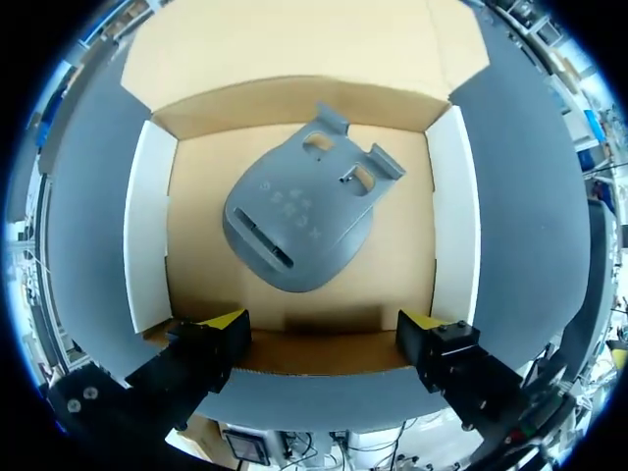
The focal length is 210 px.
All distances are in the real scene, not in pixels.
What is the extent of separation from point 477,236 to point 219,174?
0.579 feet

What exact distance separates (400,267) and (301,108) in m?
0.129

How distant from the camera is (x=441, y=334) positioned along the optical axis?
0.214 ft

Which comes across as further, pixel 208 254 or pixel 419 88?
pixel 208 254

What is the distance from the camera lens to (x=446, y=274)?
0.399 ft

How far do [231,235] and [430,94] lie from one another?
16.2 cm

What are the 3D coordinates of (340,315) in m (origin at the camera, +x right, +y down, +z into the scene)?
(0.012, 0.050, 0.134)

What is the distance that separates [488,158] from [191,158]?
0.832ft

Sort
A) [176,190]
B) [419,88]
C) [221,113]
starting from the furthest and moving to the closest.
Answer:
[176,190], [221,113], [419,88]

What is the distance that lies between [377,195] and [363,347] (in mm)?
94

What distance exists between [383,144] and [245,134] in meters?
0.104

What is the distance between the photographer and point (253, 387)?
123 mm

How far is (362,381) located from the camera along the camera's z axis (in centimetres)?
12.4

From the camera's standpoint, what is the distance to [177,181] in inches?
5.31

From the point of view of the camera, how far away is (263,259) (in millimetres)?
126

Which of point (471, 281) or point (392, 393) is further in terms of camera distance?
point (392, 393)

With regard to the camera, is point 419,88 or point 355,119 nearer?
point 419,88

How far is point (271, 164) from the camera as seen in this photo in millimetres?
123

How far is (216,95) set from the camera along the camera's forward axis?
0.095 m

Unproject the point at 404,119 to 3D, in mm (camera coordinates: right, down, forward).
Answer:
(60, -91, 124)

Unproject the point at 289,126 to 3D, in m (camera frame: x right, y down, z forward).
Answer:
(-0.025, -0.087, 0.136)

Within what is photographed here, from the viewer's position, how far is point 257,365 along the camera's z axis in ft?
0.291

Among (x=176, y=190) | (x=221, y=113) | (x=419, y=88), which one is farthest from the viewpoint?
(x=176, y=190)
